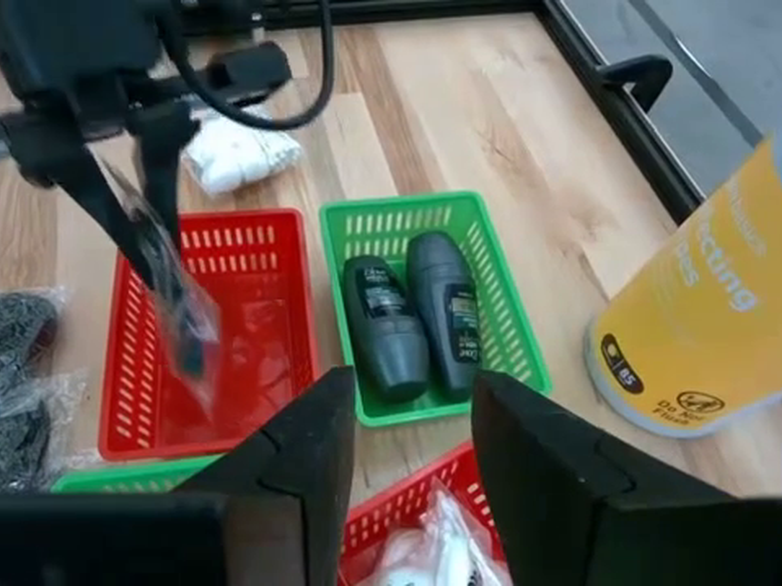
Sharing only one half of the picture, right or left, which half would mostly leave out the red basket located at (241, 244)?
right

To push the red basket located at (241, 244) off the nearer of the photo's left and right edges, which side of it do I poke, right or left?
right

